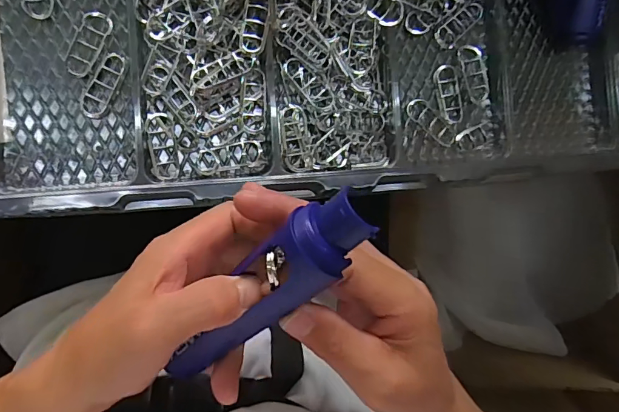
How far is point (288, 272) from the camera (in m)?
0.22
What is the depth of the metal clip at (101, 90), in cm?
34.7
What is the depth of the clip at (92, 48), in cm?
34.8
